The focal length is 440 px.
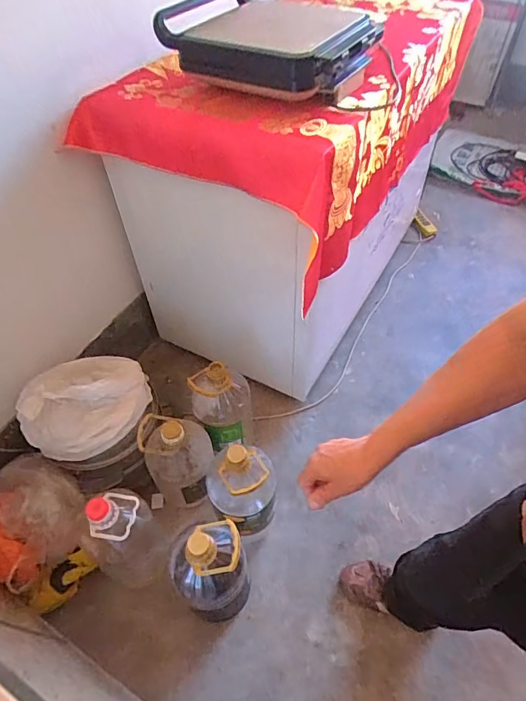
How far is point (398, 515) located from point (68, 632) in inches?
31.93

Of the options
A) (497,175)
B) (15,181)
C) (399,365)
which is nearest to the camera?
(15,181)

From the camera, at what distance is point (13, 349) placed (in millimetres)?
1514

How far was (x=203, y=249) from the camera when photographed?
1197mm

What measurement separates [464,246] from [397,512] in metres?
1.131

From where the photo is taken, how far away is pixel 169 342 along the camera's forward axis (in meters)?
1.541

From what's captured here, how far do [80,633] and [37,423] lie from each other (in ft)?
1.535

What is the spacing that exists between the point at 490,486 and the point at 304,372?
2.201 feet

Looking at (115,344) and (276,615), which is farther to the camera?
(115,344)

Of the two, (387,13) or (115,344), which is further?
(115,344)

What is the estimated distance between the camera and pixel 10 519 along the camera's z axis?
0.963 metres

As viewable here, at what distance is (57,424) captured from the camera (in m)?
0.969

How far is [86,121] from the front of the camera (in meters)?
0.925

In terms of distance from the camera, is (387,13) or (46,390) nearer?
(46,390)

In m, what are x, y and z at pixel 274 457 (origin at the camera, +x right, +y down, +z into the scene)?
(0.034, 0.305, 1.261)

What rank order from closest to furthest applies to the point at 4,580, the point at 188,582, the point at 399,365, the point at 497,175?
the point at 188,582
the point at 4,580
the point at 399,365
the point at 497,175

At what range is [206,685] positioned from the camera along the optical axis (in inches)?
36.16

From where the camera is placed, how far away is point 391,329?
151.3 cm

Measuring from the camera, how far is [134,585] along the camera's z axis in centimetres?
104.4

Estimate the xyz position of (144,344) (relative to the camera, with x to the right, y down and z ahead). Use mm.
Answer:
(-401, -21, 1506)

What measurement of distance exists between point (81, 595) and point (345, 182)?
106.4 centimetres

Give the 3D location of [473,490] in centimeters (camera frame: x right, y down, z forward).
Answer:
(54.9, 36.5, 115.5)

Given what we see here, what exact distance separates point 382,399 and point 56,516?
91.3cm
